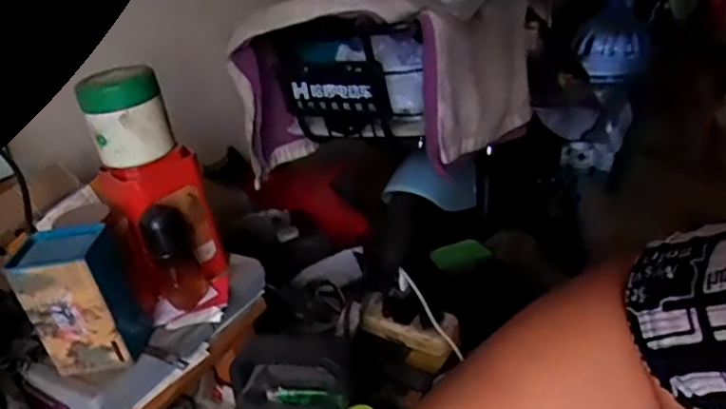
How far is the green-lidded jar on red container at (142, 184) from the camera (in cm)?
61.2
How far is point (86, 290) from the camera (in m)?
0.522
